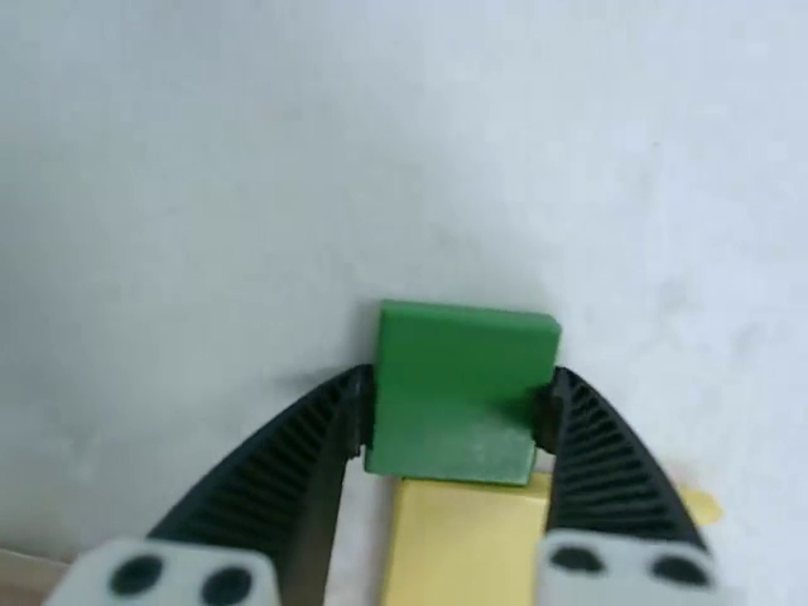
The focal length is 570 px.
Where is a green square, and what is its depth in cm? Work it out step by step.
Position in the image: (465, 390)
Edges: (454, 480), (471, 307)
Size in pixels = √((471 − 454)² + (480 − 307)²) = 174 px
Actual size ≈ 4.1 cm
Depth = focal length × actual size ÷ size in pixels = 570 × 4.1 ÷ 174 = 13.4 cm
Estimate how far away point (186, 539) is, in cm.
8.1
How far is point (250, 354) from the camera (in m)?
0.133
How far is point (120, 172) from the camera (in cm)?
12.4
